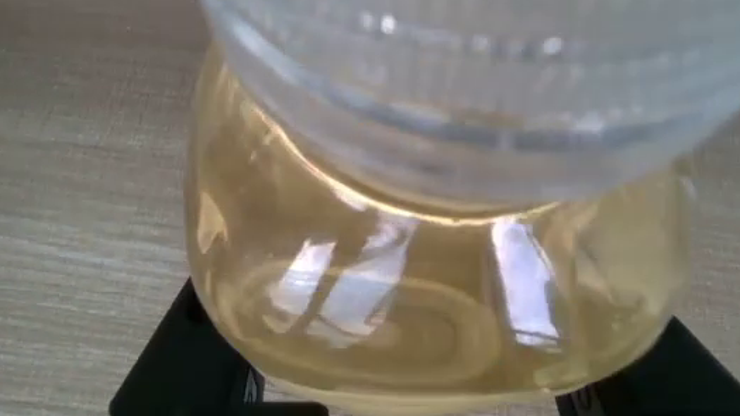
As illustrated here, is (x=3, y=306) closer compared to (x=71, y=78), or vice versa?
(x=3, y=306)

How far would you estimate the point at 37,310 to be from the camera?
204mm

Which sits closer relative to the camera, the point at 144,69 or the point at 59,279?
the point at 59,279

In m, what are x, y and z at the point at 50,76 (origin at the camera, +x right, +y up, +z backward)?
(-0.188, 0.077, -0.261)

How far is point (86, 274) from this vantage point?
8.40 inches

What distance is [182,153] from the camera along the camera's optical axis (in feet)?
0.811

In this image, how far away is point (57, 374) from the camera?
194mm

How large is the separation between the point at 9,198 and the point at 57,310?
6.9 centimetres

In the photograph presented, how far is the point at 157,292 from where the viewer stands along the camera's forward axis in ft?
0.699

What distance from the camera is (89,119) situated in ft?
0.824

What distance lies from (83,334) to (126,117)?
120mm

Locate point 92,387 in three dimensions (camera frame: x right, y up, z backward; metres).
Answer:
(-0.120, -0.077, -0.193)

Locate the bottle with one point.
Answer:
(436,292)

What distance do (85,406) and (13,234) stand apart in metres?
0.094

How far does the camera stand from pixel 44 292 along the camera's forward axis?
208 mm

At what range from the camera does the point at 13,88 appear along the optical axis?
10.03 inches

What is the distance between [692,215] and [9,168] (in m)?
0.368
